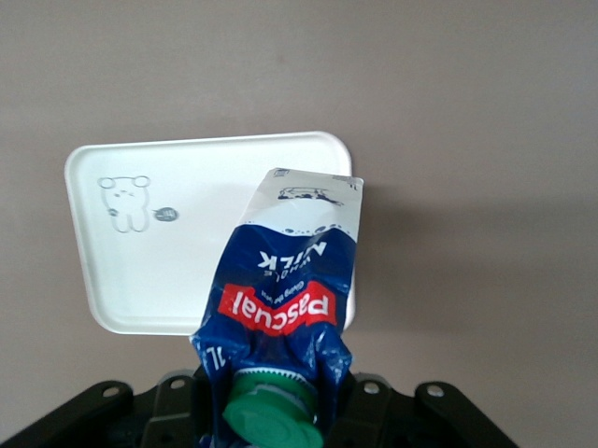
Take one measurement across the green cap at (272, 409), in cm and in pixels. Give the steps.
Actual span ≈ 2.9 cm
Endpoints: (225, 409), (314, 409)
Span in the image = 314 - 225 = 89 px
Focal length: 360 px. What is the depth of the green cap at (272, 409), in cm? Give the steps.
Depth = focal length × actual span / span in the image = 360 × 2.9 / 89 = 11.7 cm
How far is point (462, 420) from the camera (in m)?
0.097
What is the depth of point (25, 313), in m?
0.460
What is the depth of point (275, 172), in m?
0.234
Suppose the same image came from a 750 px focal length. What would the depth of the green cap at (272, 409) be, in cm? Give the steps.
Depth = focal length × actual span / span in the image = 750 × 2.9 / 89 = 24.4 cm
